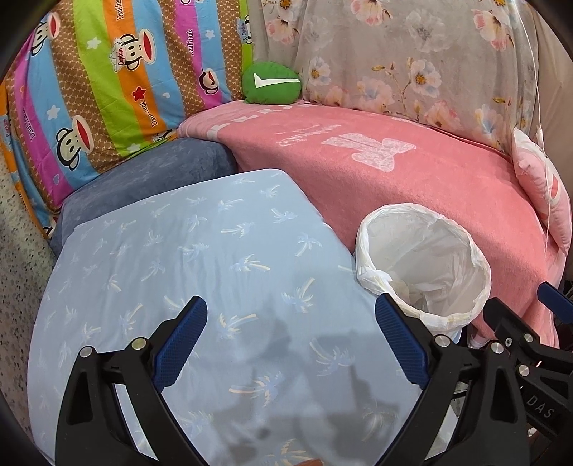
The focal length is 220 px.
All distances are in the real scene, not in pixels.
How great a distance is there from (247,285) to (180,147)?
778 millimetres

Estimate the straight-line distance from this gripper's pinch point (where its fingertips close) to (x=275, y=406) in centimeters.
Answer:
14.1

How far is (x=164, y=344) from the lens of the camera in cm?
6.7

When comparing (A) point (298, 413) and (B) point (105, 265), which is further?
(B) point (105, 265)

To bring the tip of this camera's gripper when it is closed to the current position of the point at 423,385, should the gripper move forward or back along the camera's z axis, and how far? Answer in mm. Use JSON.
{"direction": "back", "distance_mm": 77}

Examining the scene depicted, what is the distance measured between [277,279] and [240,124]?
0.68m

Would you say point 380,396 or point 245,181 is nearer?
point 380,396

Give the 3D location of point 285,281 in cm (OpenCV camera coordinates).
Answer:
(-0.8, 6.3, 28.8)

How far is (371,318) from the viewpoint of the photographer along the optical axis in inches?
9.36

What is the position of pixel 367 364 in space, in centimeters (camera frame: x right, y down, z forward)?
(8.2, 14.0, 19.6)

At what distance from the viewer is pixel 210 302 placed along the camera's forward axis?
0.26m

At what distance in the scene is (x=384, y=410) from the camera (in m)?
0.15

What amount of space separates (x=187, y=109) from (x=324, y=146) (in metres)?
0.81

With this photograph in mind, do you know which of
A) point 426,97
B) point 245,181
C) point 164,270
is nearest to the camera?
point 164,270

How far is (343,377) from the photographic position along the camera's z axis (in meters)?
0.19

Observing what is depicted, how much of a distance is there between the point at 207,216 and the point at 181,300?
18.5 cm

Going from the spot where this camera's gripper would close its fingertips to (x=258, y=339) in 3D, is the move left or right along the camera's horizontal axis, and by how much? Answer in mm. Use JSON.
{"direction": "left", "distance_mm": 37}

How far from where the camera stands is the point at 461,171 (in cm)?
45.8

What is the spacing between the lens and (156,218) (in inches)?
15.91

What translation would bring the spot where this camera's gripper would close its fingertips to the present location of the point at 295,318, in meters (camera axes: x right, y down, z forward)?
(0.006, 0.064, 0.116)

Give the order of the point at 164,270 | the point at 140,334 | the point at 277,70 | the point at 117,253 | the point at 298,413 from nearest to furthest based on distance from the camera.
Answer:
1. the point at 298,413
2. the point at 140,334
3. the point at 164,270
4. the point at 117,253
5. the point at 277,70

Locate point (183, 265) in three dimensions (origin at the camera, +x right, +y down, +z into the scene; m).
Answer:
(-0.169, 0.048, 0.312)

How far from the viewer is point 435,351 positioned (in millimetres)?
61

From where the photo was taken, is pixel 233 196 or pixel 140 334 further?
pixel 233 196

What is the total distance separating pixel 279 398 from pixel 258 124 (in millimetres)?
805

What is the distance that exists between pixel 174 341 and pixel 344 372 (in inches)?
7.40

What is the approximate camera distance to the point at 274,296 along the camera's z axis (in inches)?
10.67
